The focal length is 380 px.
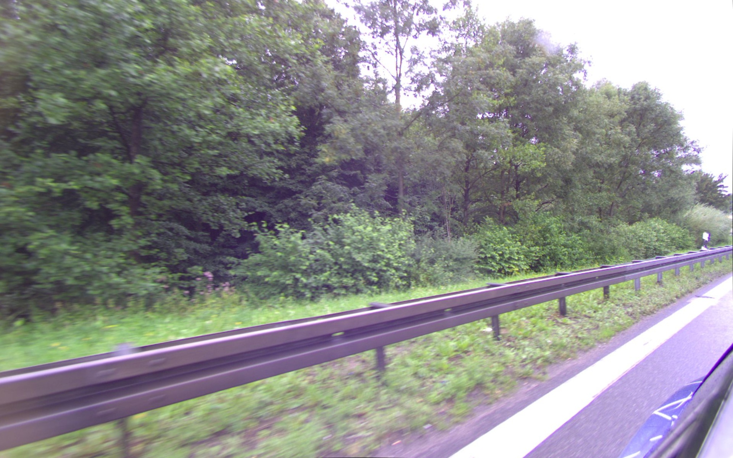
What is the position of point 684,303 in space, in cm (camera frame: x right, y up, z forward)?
(625, -147, 734)

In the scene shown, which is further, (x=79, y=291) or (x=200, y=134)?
(x=200, y=134)

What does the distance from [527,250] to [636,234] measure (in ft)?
56.3

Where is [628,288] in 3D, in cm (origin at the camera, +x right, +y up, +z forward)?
(594, -137, 844)

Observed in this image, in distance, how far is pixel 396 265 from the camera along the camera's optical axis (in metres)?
11.1

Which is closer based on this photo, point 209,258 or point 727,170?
point 209,258

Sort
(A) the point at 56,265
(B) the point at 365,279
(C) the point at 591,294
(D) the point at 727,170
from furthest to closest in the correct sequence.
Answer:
(D) the point at 727,170
(B) the point at 365,279
(C) the point at 591,294
(A) the point at 56,265

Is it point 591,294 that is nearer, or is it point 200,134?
point 591,294

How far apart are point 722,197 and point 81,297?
242 feet

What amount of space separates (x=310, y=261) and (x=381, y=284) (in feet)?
7.49

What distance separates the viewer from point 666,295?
761 cm

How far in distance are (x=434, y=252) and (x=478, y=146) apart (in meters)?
4.06

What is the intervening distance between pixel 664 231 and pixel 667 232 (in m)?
0.96

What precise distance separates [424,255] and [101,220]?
14842mm

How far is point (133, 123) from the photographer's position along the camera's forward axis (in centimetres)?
943

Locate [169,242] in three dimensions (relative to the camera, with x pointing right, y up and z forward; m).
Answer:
(-9.62, -0.88, 19.00)

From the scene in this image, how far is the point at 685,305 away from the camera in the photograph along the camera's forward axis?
7017mm

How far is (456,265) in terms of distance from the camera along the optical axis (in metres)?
11.9

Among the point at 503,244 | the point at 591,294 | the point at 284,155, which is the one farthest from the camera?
the point at 284,155

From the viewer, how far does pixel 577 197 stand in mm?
19744

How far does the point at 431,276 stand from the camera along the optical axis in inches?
427

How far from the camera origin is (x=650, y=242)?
26000mm

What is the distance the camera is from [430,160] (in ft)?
39.5
